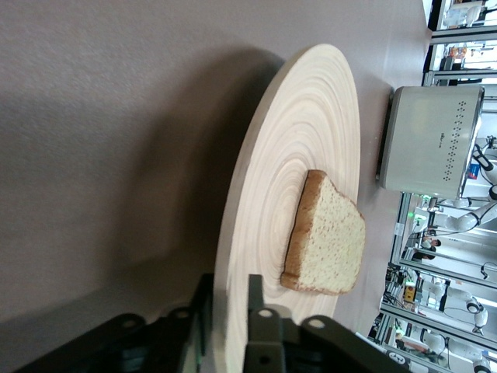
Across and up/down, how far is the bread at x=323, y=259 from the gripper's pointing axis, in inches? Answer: Shift 3.3 inches right and 0.8 inches down.
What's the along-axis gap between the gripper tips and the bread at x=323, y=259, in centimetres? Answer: Something like 13.9 centimetres.
